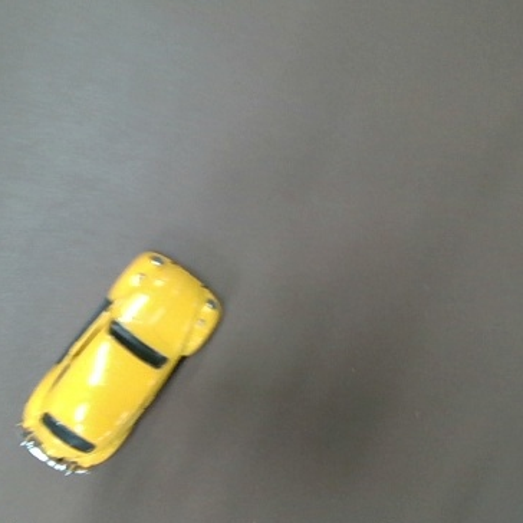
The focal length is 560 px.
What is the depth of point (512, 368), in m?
0.292
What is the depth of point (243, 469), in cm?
28.1
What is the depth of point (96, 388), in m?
0.233
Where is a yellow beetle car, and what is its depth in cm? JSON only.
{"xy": [157, 318], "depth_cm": 23.9}
